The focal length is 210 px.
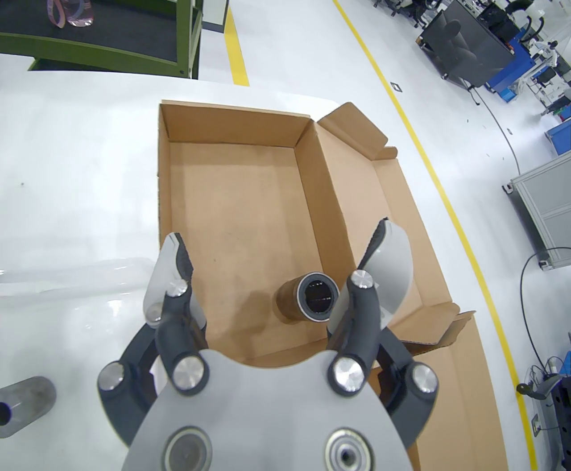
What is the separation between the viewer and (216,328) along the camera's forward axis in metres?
0.25

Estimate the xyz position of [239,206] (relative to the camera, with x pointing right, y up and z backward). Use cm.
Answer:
(-5.7, 3.0, -31.1)

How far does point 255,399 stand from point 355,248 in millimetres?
241

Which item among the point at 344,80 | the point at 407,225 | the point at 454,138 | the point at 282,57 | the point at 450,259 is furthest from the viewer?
the point at 454,138

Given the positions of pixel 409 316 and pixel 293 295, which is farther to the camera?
pixel 409 316

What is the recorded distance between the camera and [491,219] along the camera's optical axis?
1769mm

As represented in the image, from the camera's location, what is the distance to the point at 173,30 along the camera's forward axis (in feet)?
2.22

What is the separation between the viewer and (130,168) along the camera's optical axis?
0.29 meters

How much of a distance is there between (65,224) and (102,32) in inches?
29.02

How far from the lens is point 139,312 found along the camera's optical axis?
234 millimetres

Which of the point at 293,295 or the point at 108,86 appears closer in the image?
the point at 293,295

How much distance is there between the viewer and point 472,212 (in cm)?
166.9

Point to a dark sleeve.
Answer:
(312, 300)

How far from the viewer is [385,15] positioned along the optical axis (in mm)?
2811

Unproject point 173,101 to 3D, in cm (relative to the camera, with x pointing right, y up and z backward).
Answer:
(-13.1, 15.7, -26.1)

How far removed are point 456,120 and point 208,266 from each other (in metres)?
3.13

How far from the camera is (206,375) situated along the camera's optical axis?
0.06 meters

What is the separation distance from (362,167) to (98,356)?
1.516ft
